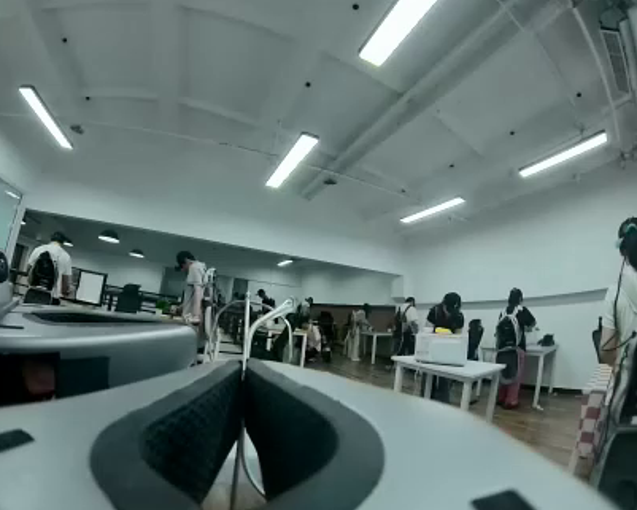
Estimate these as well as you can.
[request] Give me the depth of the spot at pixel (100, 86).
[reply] roughly 71.3in
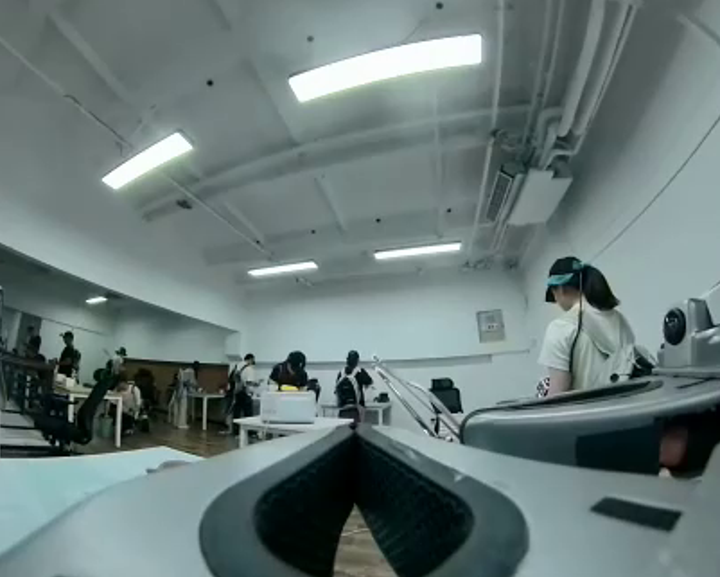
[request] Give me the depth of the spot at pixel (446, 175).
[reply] roughly 122.6in
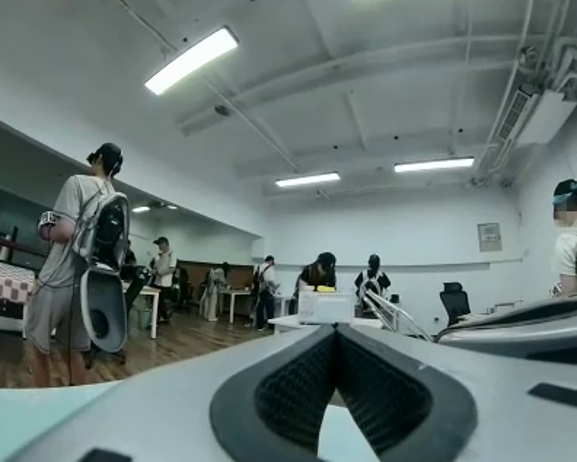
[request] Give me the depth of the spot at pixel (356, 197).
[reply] roughly 175.7in
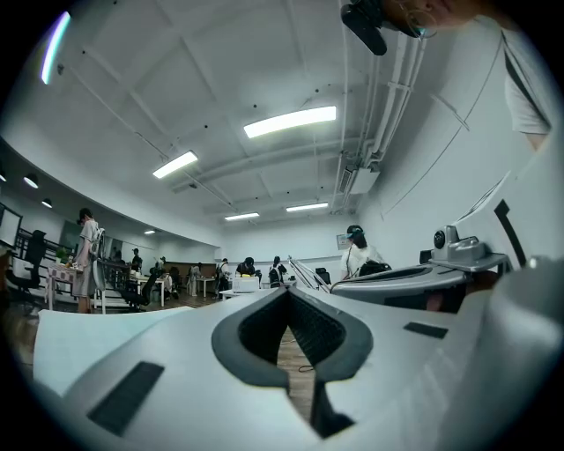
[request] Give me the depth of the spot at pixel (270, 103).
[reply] roughly 67.6in
